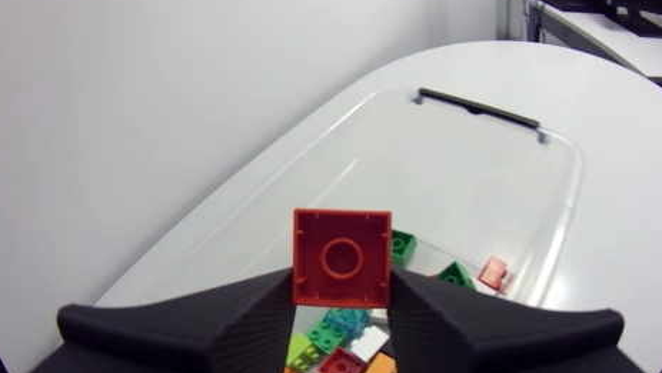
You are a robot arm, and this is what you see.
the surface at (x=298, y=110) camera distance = 24 in
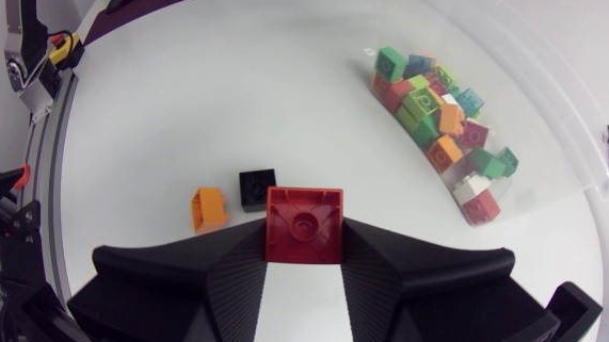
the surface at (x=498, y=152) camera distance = 6 in
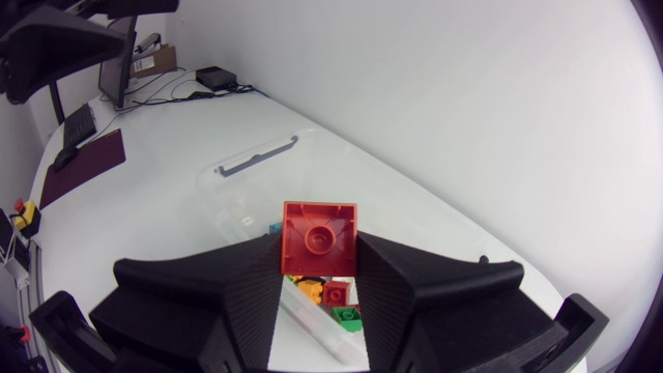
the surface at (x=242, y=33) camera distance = 32 in
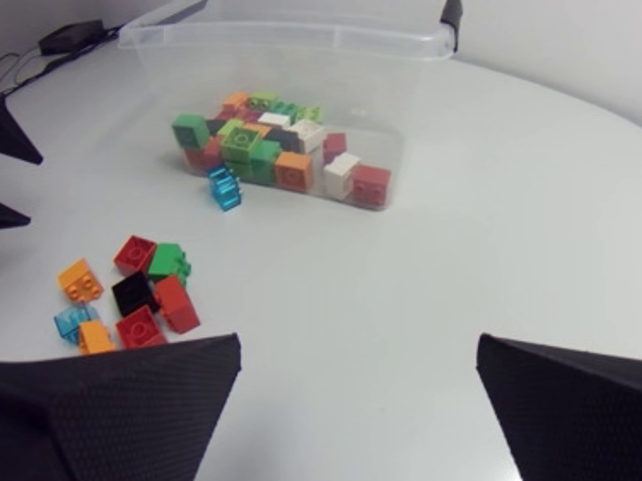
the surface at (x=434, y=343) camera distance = 11 in
